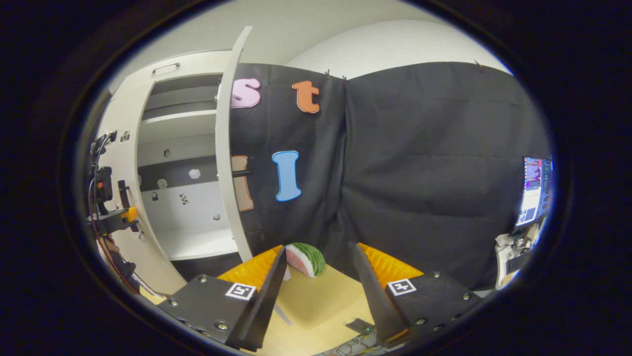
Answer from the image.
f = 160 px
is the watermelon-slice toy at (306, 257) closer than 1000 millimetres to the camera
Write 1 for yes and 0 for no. 1
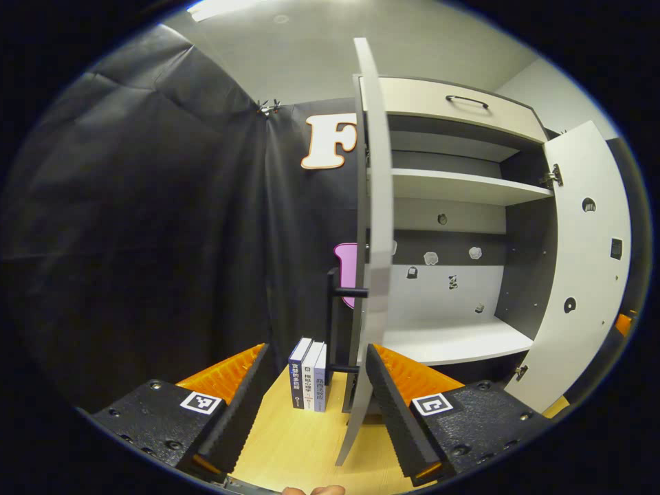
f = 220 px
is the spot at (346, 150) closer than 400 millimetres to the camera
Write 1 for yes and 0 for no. 0
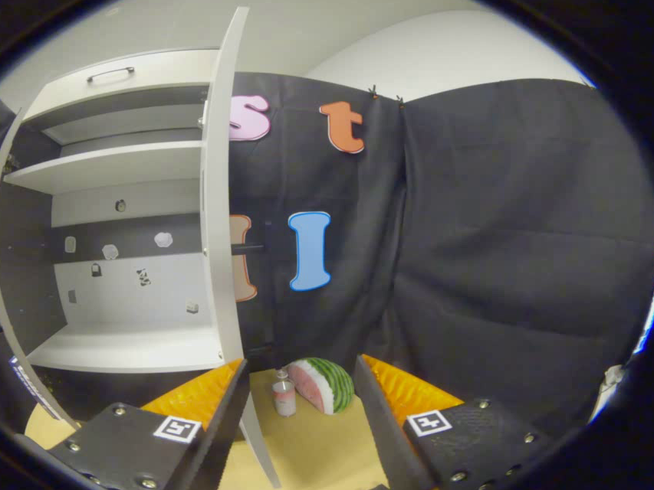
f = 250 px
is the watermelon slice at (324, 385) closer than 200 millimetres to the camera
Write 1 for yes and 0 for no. 0
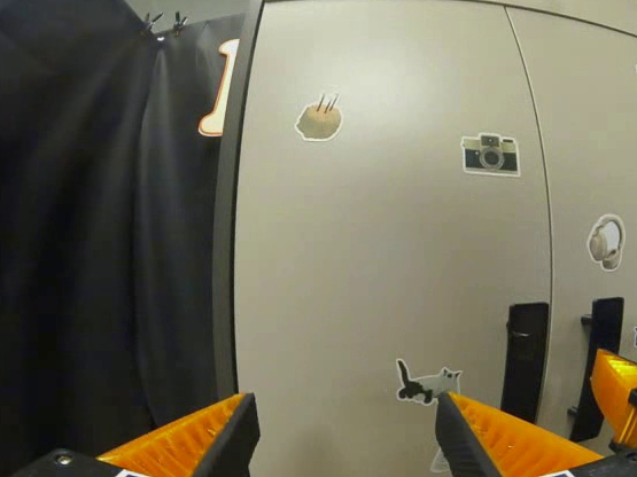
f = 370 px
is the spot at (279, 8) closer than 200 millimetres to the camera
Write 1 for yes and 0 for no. 0
